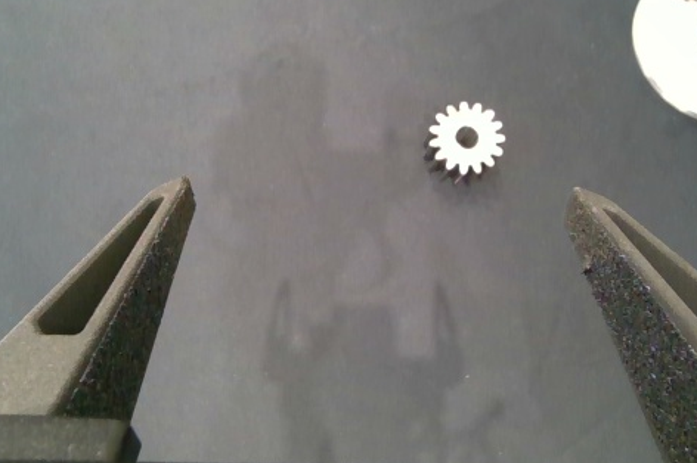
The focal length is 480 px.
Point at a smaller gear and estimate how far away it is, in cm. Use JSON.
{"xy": [462, 145], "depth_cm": 33.7}
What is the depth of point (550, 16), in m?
0.368
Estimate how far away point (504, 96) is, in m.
0.358
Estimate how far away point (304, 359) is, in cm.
33.2
